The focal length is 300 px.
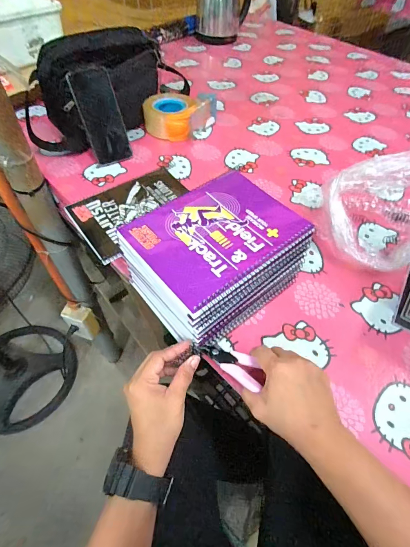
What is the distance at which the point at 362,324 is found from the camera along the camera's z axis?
430 mm

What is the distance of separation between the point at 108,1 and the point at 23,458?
1.575 meters

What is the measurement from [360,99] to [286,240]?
762mm

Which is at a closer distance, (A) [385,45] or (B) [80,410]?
(B) [80,410]

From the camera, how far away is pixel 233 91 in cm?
86.8

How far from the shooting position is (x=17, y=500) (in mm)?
989

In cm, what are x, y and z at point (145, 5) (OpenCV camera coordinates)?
(-21.2, -96.0, 108.9)

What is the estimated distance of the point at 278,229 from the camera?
0.377 meters

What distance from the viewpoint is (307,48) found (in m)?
1.100

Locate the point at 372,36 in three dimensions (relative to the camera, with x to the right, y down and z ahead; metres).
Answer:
(1.036, -1.463, 1.878)

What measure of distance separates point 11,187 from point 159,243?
1.258 feet

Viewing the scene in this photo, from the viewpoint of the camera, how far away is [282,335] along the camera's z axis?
41.7cm

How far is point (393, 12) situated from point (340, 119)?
1.633 m

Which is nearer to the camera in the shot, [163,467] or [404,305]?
[163,467]

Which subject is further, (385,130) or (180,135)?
(385,130)

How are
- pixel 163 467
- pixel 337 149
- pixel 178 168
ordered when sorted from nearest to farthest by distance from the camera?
1. pixel 163 467
2. pixel 178 168
3. pixel 337 149

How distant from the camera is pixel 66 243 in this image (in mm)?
707

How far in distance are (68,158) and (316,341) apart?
0.603m

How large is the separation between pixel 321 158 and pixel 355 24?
1894 mm

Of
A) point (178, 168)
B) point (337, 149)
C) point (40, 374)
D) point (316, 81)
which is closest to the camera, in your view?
point (178, 168)

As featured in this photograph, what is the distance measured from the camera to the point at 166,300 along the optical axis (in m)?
0.370

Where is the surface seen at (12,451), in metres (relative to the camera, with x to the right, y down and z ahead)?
(-0.659, 0.610, 1.040)

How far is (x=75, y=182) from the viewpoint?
592 mm
